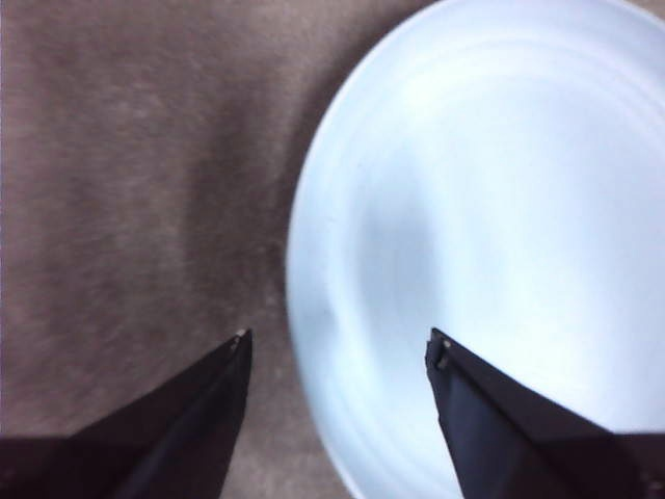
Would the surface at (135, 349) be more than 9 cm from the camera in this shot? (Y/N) Y
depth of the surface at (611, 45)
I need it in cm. 18.6 cm or so.
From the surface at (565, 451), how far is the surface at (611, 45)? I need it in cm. Roughly 17.8 cm in a straight line.
